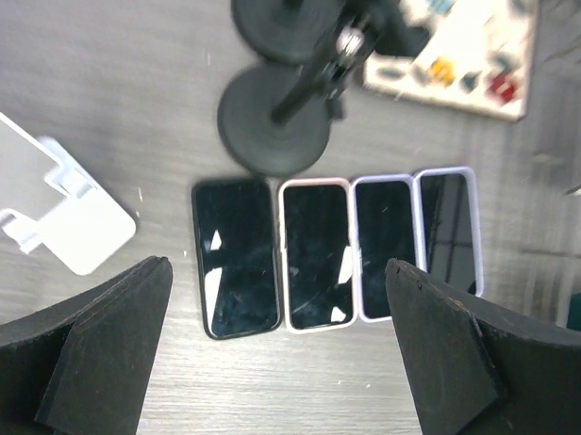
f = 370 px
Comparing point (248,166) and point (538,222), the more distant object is point (538,222).
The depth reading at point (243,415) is 14.2 inches.
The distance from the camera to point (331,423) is 15.1 inches.
